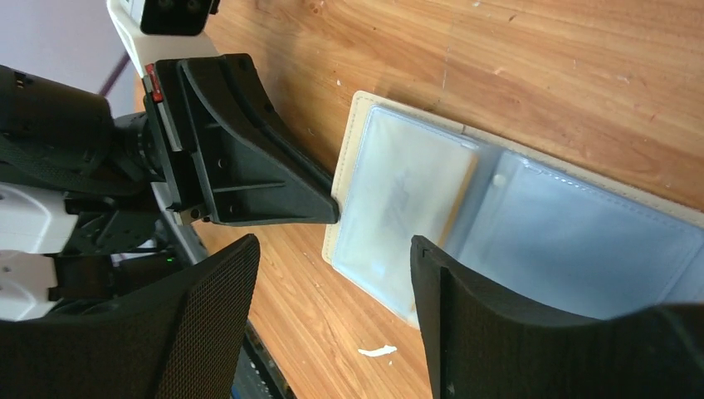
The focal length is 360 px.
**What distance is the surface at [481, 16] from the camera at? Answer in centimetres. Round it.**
The depth is 15 cm.

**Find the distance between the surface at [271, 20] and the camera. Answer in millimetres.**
It's roughly 259 mm from the lens.

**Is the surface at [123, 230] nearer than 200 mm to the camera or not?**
Nope.

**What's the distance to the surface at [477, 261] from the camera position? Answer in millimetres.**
Roughly 159 mm.

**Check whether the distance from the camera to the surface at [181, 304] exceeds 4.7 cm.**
Yep.

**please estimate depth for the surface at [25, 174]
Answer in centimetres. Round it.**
23 cm.

